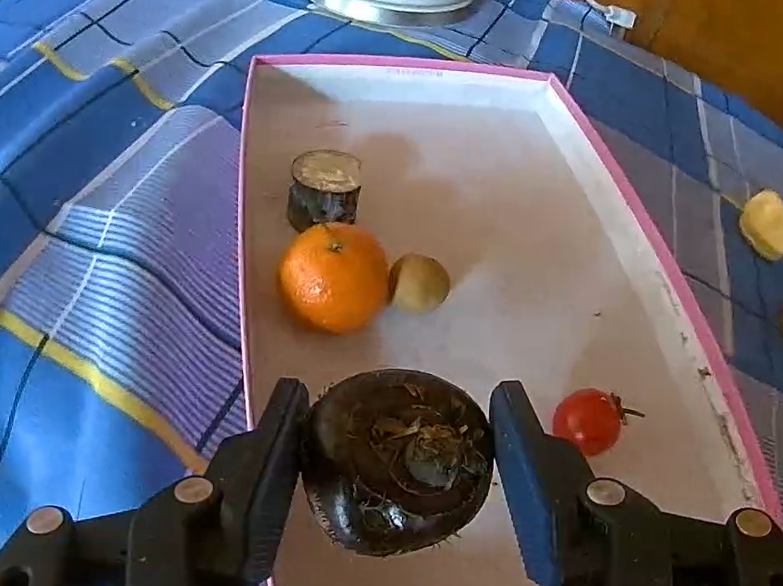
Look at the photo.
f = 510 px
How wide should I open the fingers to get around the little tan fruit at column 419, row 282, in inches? 0.9 in.
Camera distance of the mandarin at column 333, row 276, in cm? 17.5 cm.
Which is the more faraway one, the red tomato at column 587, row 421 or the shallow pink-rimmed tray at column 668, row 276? The shallow pink-rimmed tray.
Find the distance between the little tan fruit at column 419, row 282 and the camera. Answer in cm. 19.4 cm.
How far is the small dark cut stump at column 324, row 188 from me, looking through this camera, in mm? 209 mm.
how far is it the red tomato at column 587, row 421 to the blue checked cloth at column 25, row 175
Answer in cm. 26.5 cm.
